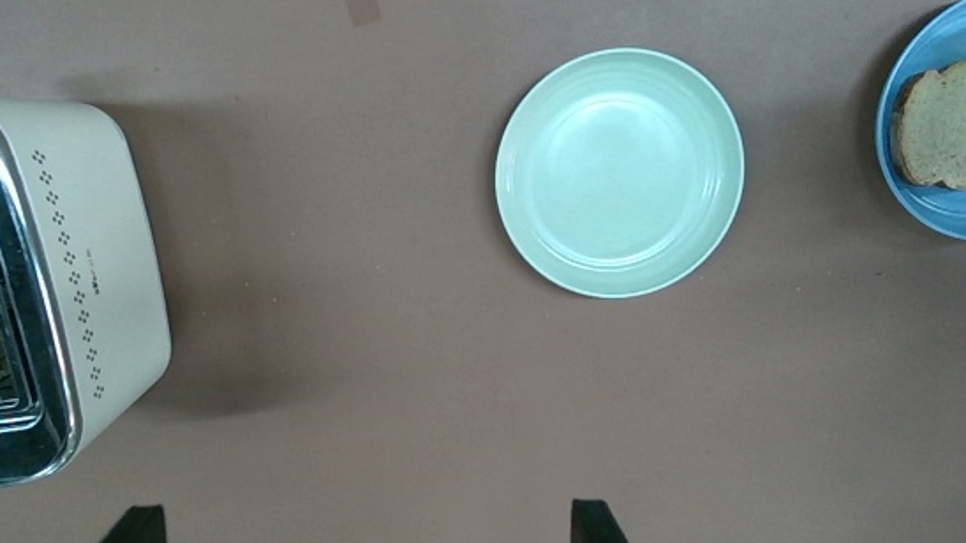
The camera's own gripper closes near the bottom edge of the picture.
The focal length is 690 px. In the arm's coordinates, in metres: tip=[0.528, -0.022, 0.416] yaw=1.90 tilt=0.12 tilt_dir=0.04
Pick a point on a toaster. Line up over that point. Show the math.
Toaster: at (9, 203)
Where the gripper would land: (421, 231)
Offset right in the picture ≈ -0.237 m
Offset up in the picture ≈ 0.050 m
Picture right, in the arm's axes = (cos(yaw), sin(yaw)) = (cos(1.90), sin(1.90)) = (-0.323, 0.946)
Picture up, in the arm's axes = (-sin(yaw), cos(yaw)) = (-0.946, -0.323)
Move = offset right × picture right + offset up × picture up = -0.237 × (-0.323, 0.946) + 0.050 × (-0.946, -0.323) = (0.029, -0.240) m
New position = tip + move = (0.528, -0.022) + (0.029, -0.240) = (0.557, -0.262) m
Distance to move = √(0.029² + (-0.240)²) = 0.242 m
Lined up before moving (within 0.02 m)? 0.242 ≥ 0.02, so no
